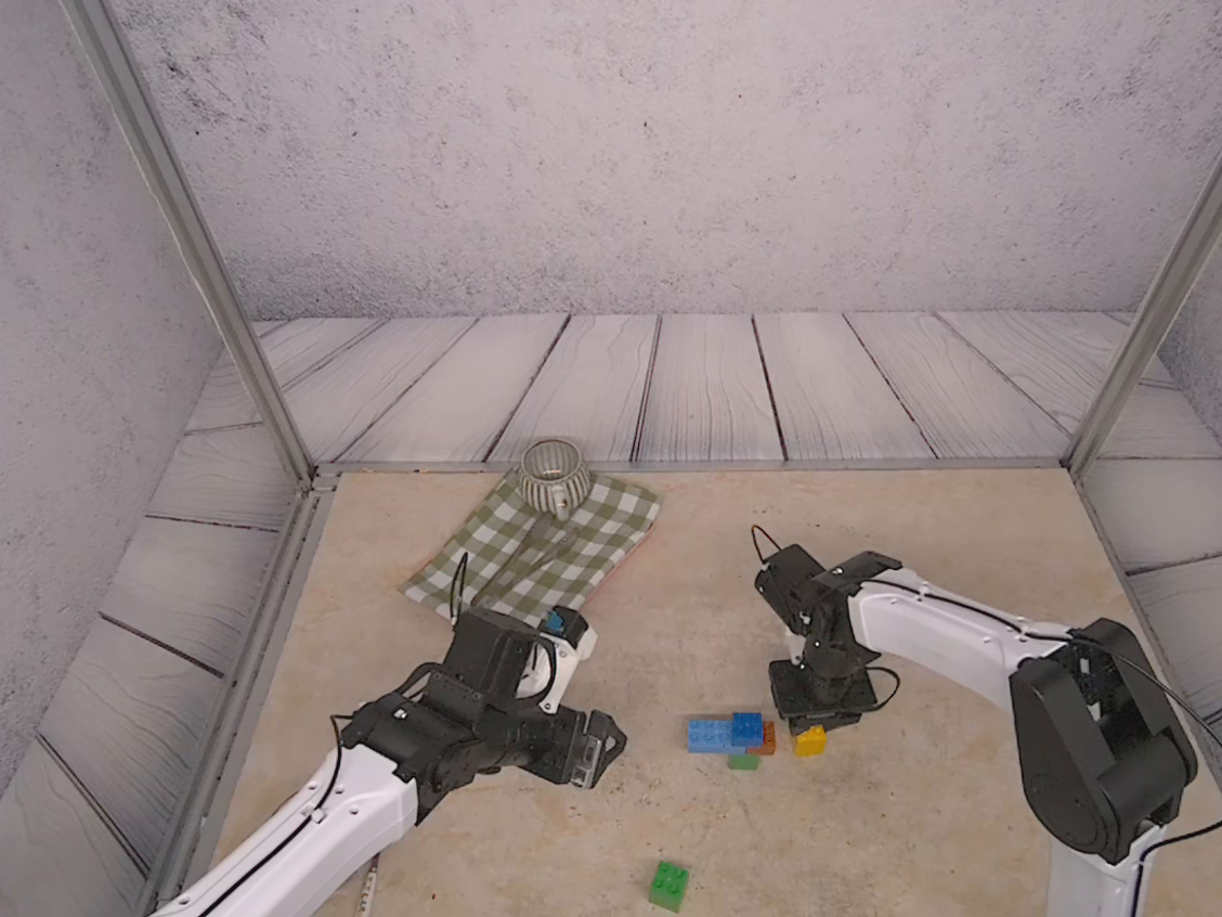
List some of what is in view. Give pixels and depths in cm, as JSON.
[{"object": "green lego brick", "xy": [668, 885], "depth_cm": 81.2}]
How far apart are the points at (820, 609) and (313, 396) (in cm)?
82.3
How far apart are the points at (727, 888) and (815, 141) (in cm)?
81.4
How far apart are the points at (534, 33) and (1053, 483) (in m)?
0.94
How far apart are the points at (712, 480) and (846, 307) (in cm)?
31.3
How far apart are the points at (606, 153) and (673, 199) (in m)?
0.09
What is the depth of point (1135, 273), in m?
1.03
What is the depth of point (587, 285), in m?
1.05
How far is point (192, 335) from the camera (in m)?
1.00
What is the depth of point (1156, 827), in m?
0.55
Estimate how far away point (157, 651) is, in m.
0.91
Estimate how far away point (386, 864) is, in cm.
86.3
